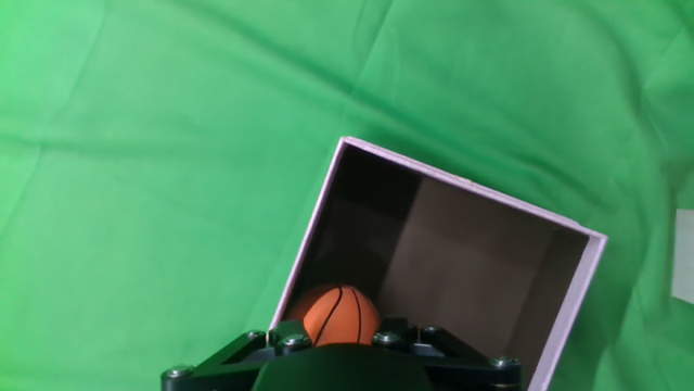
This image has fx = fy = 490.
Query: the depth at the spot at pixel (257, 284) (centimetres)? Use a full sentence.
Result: The estimated depth of the spot at pixel (257, 284) from the camera is 33.3 centimetres.
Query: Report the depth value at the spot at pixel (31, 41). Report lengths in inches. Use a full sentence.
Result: Measured from the camera, the spot at pixel (31, 41) is 13.3 inches away.
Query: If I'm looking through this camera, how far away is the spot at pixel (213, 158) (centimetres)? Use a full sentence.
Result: From the viewpoint of this photo, the spot at pixel (213, 158) is 33.4 centimetres away.
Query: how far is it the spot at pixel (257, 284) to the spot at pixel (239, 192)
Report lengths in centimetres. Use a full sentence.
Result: The distance of the spot at pixel (257, 284) from the spot at pixel (239, 192) is about 6.3 centimetres.
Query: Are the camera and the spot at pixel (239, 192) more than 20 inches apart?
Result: No.
